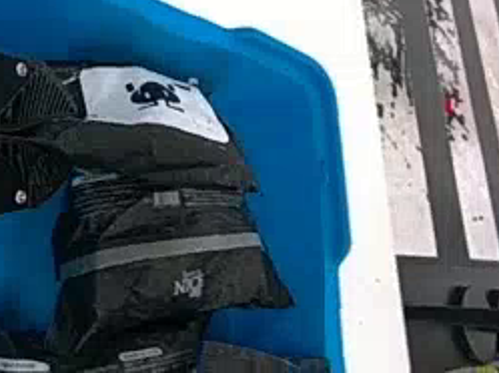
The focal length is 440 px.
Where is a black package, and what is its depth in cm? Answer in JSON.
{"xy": [161, 257], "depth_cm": 21.0}
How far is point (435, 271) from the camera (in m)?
1.898
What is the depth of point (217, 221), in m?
0.236
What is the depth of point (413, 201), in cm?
193.0
